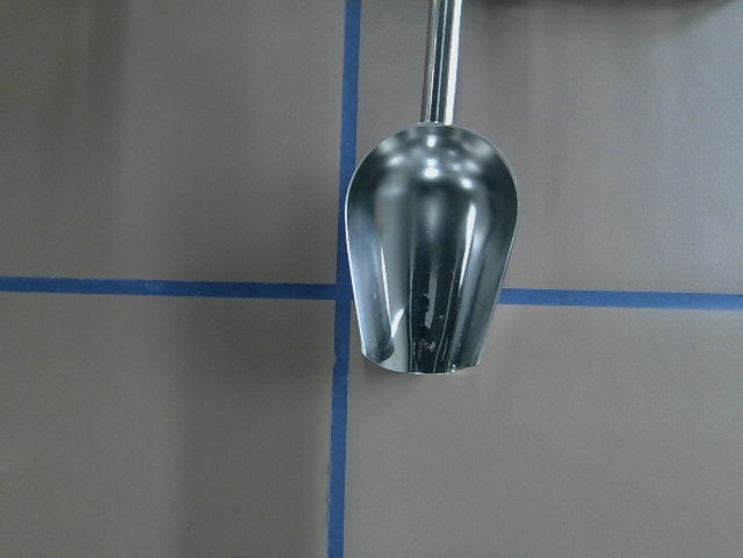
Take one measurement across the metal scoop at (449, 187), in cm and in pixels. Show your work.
Real size ≈ 9.1 cm
Endpoints: (350, 187), (514, 187)
Apparent size = 514 - 350 = 164 px
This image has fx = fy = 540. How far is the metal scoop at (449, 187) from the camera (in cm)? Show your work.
Depth = focal length * real size / apparent size = 540 * 9.1 / 164 = 30.0 cm
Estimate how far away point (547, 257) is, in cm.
34.0
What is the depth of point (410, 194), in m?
0.31
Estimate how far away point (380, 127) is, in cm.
34.5
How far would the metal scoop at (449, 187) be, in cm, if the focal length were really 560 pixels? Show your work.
Depth = focal length * real size / apparent size = 560 * 9.1 / 164 = 31.1 cm
